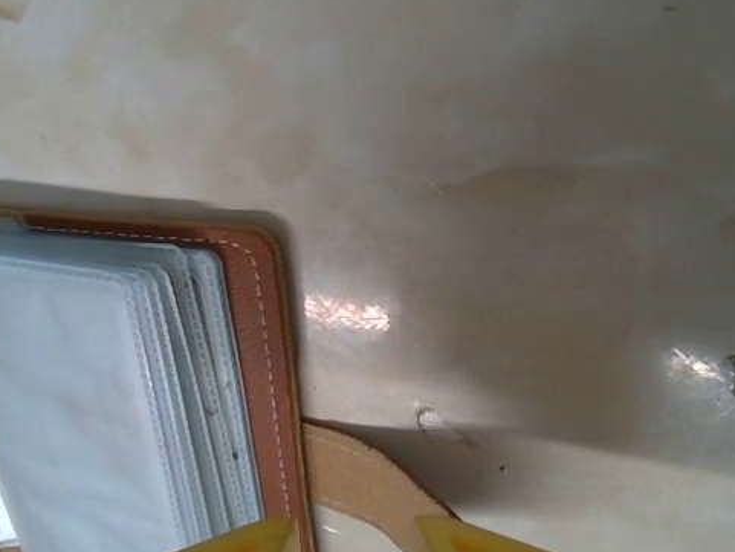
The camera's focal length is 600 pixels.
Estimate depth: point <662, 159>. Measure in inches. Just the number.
3.2
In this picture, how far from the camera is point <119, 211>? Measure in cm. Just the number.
11.7
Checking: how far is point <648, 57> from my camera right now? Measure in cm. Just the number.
7.8
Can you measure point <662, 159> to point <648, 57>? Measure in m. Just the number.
0.013
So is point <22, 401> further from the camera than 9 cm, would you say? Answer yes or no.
yes
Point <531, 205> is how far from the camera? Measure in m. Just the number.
0.090
